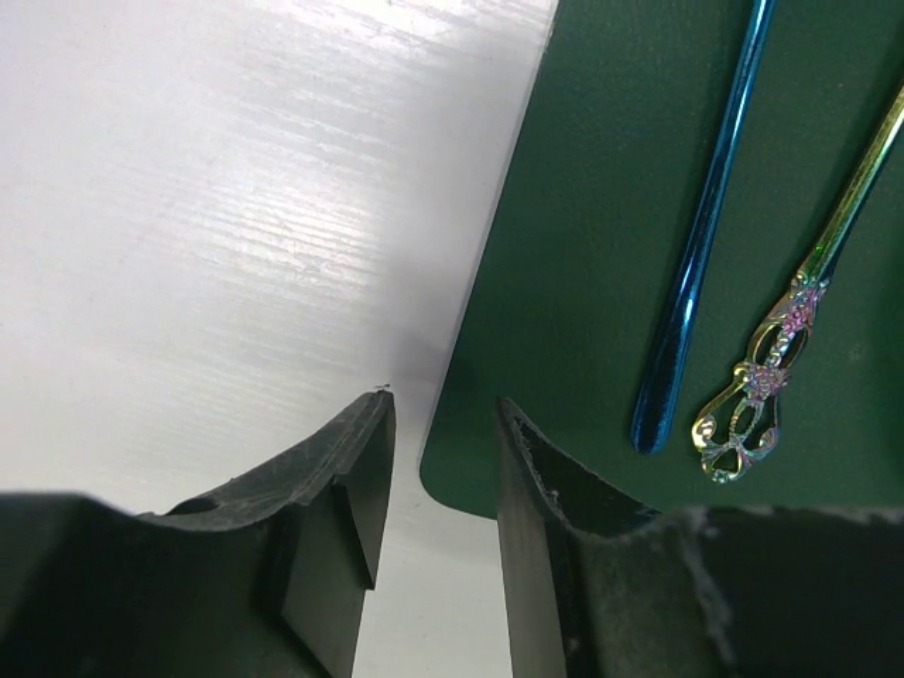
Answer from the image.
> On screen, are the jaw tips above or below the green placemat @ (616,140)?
below
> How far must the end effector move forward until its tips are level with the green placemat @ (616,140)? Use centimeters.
3.6
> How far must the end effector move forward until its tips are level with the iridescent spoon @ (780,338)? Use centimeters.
1.2
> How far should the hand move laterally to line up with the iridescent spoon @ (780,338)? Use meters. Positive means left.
-0.089
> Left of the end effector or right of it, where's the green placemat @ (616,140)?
right
